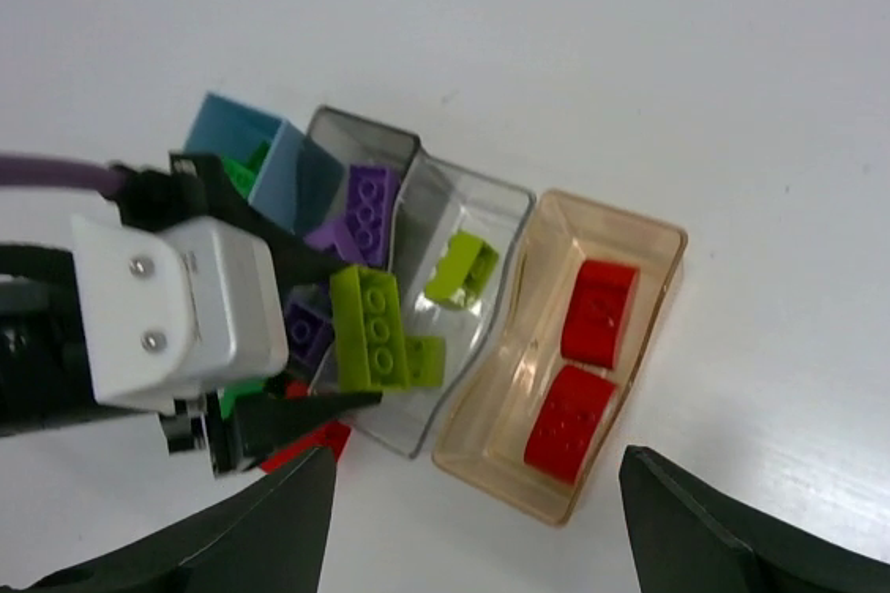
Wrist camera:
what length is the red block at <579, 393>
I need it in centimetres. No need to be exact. 6 cm
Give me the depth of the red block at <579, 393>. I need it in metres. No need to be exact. 0.33 m
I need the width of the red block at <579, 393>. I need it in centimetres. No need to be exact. 3 cm
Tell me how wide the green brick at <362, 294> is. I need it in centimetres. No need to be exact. 4 cm
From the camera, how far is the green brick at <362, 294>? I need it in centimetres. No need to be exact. 32 cm
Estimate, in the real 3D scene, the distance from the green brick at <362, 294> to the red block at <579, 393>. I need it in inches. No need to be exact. 5 in
